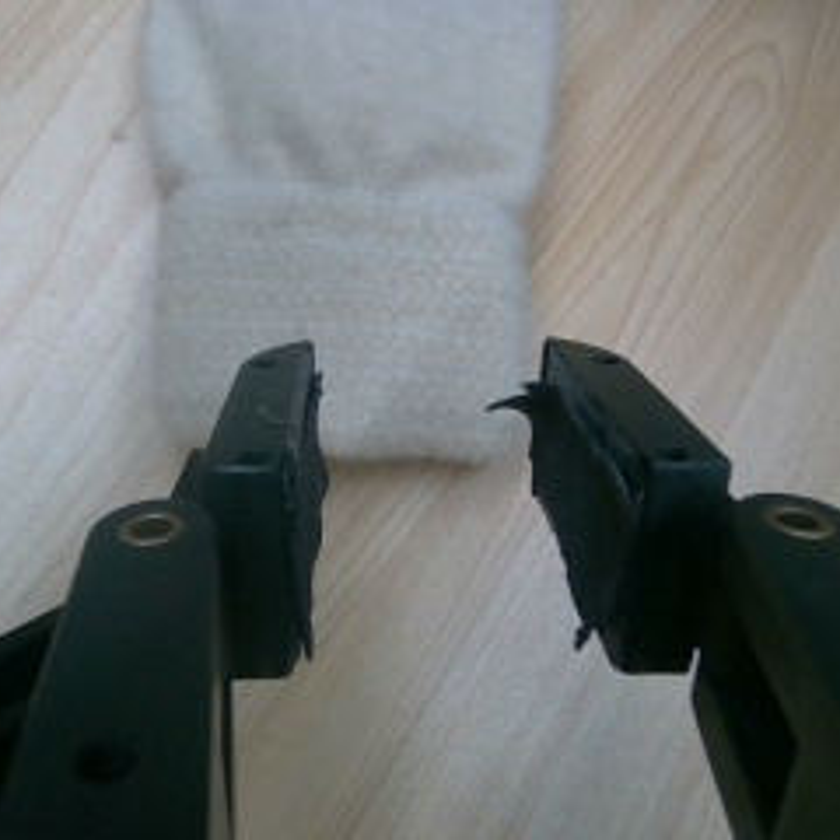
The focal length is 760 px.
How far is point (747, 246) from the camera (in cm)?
18.7
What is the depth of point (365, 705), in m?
0.14
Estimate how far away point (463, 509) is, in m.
0.16
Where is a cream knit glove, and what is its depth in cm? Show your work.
Location: (348, 113)
Edge pixels: (162, 231), (523, 231)
Span in pixels = 523 - 162 = 361 px
Real span ≈ 7.6 cm
Distance = focal length * real span / span in pixels = 760 * 7.6 / 361 = 16.0 cm
